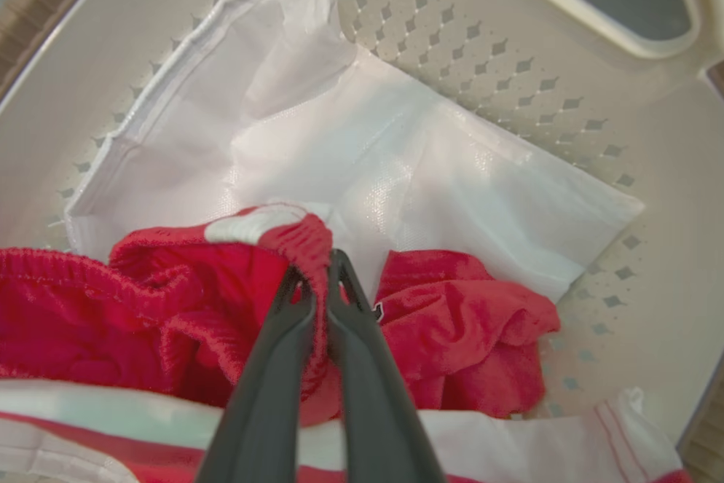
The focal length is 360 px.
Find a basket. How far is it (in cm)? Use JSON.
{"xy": [648, 107], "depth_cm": 12.7}
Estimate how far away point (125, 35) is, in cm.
15.8
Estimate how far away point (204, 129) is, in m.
0.23
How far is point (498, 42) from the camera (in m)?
0.15
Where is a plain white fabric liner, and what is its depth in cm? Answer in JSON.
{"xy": [276, 116], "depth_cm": 23.5}
